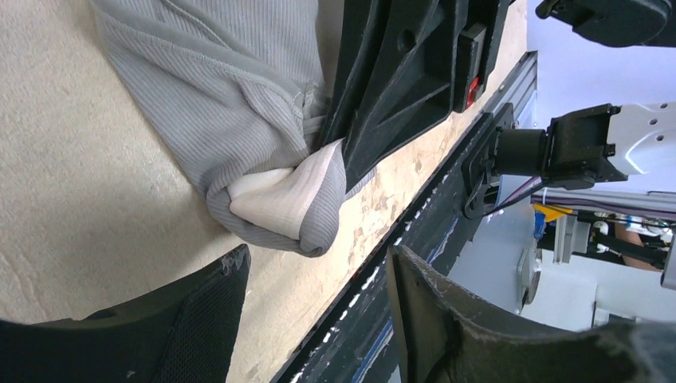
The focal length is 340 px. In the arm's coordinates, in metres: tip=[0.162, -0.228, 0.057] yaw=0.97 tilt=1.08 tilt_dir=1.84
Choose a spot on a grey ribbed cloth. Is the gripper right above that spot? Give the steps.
Grey ribbed cloth: at (214, 59)
Spot straight below the gripper: (316, 250)
Error right in the image ≈ -0.030 m
Error up in the image ≈ 0.080 m
Image right, in the arm's axes = (cos(yaw), sin(yaw)) = (cos(0.97), sin(0.97)) = (0.565, 0.825)
Image up, in the arm's axes = (-sin(yaw), cos(yaw)) = (-0.825, 0.565)
Move = error right × image right + error up × image up = -0.030 × (0.565, 0.825) + 0.080 × (-0.825, 0.565) = (-0.083, 0.020) m
New position = tip + move = (0.162, -0.228) + (-0.083, 0.020) = (0.079, -0.208) m
Distance to move = √((-0.083)² + 0.020²) = 0.085 m
Lined up (within 0.02 m)? 0.085 ≥ 0.02, so no
